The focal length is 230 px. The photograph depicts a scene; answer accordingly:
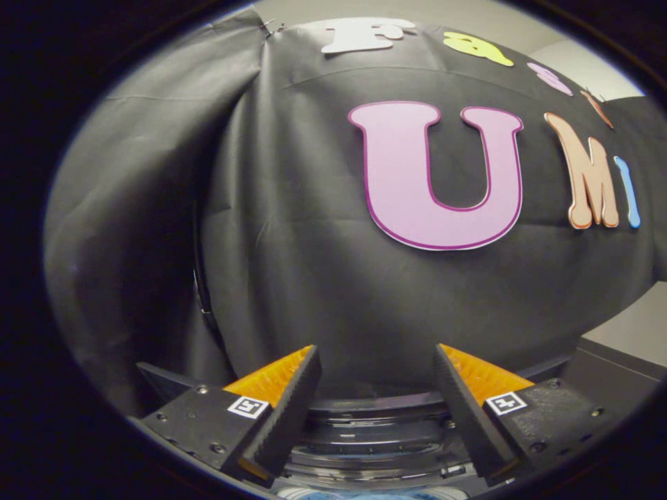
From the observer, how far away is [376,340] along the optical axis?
324 mm

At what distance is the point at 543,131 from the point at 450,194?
0.29m

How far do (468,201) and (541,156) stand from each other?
0.687ft

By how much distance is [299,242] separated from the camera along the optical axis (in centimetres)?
33.8

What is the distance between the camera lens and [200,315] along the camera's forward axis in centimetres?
32.5

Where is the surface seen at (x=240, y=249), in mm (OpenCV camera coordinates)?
(-142, -2, 326)

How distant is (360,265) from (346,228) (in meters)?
0.07

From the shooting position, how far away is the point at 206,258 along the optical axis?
0.33m

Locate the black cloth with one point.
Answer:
(154, 229)

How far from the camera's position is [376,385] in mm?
327

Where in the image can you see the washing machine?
(373, 430)

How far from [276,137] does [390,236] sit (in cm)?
27.7

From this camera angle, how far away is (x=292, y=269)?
1.112 feet

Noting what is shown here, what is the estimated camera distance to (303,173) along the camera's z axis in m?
0.34

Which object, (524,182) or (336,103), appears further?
(336,103)

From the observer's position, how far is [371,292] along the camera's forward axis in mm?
324

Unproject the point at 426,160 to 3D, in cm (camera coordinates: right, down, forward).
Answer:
(13.1, -15.7, 29.7)
